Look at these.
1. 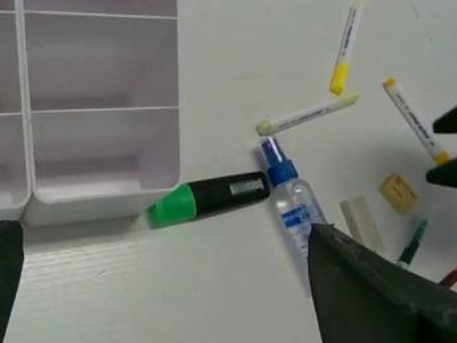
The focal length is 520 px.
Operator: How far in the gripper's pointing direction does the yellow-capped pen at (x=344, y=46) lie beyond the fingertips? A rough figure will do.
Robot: 356 mm.
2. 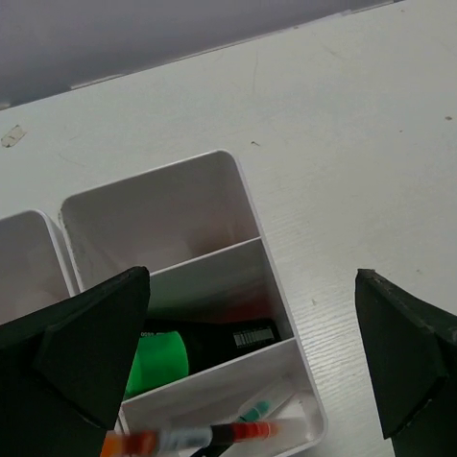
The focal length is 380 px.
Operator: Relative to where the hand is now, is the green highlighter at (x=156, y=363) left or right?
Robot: Left.
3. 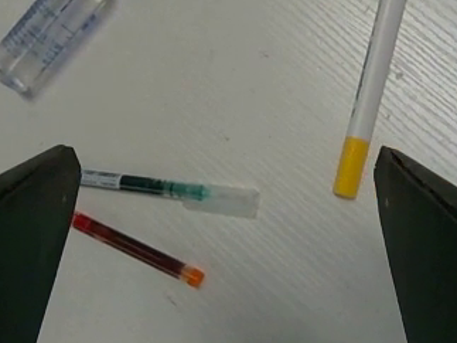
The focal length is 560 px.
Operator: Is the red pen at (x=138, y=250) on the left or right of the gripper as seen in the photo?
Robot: Left.
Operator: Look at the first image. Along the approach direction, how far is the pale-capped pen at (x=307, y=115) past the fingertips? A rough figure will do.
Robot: 268 mm.
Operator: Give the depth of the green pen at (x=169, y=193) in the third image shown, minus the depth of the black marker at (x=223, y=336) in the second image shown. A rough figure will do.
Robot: 88 mm.
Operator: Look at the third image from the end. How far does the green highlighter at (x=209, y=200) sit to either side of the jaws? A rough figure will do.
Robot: Right by 26 mm.
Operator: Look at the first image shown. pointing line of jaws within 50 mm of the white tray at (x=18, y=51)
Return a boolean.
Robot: False
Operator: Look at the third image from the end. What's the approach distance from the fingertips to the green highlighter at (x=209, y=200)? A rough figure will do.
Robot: 159 mm.
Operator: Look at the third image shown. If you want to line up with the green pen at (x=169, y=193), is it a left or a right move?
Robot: Left.
